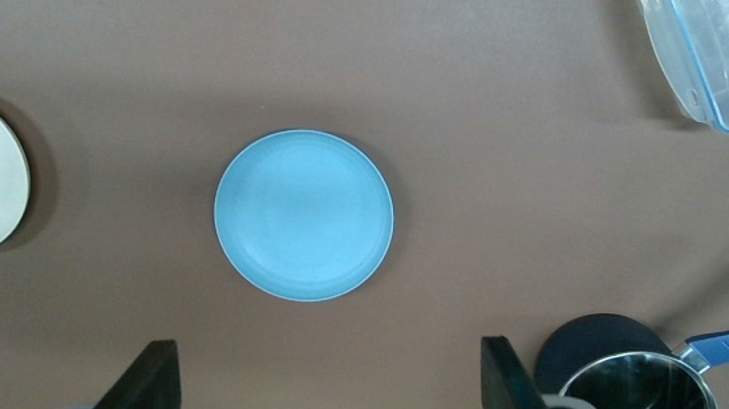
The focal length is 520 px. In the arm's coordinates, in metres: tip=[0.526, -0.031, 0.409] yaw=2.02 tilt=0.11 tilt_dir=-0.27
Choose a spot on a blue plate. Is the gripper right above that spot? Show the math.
Blue plate: at (304, 215)
Where the gripper would land: (379, 137)
Error right in the image ~ -0.085 m
Error up in the image ~ -0.090 m
Image right, in the arm's axes = (cos(yaw), sin(yaw)) = (cos(2.02), sin(2.02)) = (-0.434, 0.901)
Image up, in the arm's axes = (-sin(yaw), cos(yaw)) = (-0.901, -0.434)
Move = error right * image right + error up * image up = -0.085 * (-0.434, 0.901) + (-0.090) * (-0.901, -0.434) = (0.118, -0.038) m
Goal = tip + move = (0.526, -0.031) + (0.118, -0.038) = (0.644, -0.069) m
Distance to move = sqrt(0.118**2 + (-0.038)**2) = 0.124 m
Lined up (within 0.02 m)? 0.124 >= 0.02, so no
